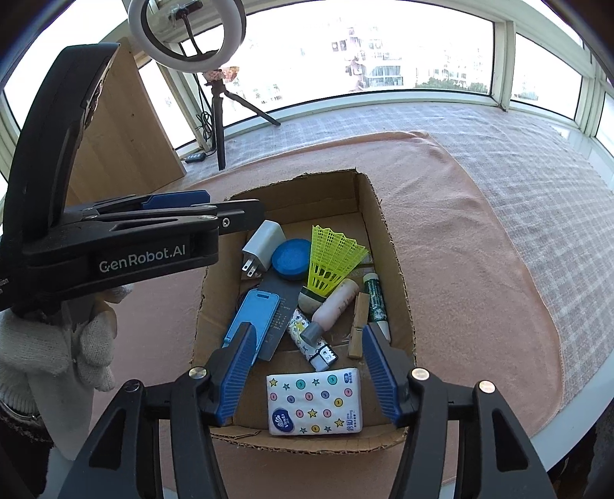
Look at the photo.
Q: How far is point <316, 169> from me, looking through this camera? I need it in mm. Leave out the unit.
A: 339
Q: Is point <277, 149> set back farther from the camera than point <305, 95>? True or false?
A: false
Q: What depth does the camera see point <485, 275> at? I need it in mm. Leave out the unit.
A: 199
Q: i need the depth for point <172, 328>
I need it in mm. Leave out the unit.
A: 251
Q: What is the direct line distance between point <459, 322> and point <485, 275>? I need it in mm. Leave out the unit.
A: 64
